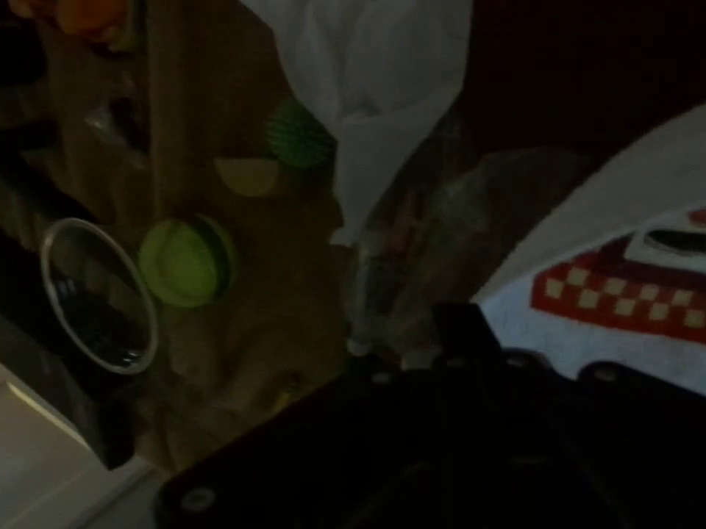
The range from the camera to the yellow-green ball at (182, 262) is 13 inches.
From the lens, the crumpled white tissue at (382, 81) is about 10 inches away.
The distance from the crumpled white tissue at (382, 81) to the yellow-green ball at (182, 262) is 7 inches.
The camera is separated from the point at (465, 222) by 10 inches.
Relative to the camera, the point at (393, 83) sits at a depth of 10 inches.
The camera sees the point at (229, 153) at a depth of 14 inches.
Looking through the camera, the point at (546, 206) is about 10 inches away.
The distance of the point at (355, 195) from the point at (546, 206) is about 4 inches.
